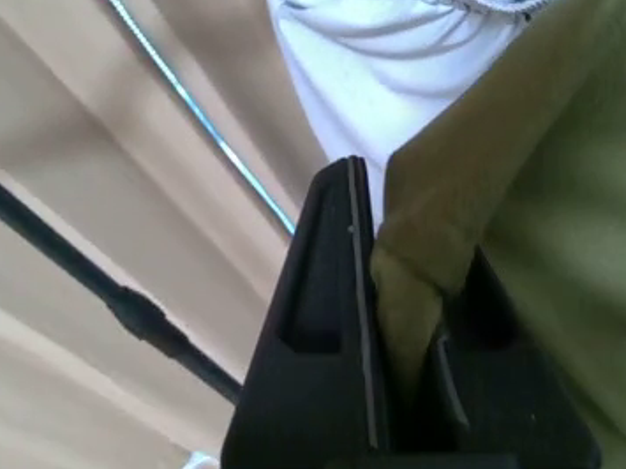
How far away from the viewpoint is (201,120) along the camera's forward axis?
25.29 inches

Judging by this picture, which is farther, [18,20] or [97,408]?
[97,408]

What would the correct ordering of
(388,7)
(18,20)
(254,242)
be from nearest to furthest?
(388,7)
(18,20)
(254,242)

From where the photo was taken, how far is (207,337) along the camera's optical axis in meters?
0.972

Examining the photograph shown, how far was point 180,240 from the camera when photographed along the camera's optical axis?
0.802 m

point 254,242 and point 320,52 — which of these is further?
point 254,242

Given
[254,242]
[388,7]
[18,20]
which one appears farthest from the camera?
[254,242]

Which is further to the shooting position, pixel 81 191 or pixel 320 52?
pixel 81 191

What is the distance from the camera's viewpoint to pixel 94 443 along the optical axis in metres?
1.141

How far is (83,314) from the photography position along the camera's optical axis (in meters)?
0.866

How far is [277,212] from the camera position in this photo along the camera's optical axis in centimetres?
77.6

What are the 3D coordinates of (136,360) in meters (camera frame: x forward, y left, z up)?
(0.985, 0.297, -0.211)

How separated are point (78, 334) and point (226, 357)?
254mm

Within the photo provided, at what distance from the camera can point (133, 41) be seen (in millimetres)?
563

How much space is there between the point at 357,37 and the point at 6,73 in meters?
0.374

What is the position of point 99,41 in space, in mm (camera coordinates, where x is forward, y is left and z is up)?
(559, 210, 190)

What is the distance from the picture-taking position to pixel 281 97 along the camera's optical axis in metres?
0.658

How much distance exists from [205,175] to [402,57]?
1.143ft

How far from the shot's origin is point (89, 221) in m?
0.721

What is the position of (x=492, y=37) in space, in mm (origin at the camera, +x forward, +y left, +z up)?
(372, -119, 131)

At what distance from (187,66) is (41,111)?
0.168 m

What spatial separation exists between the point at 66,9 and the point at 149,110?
13.0 centimetres

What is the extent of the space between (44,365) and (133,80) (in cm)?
55.9
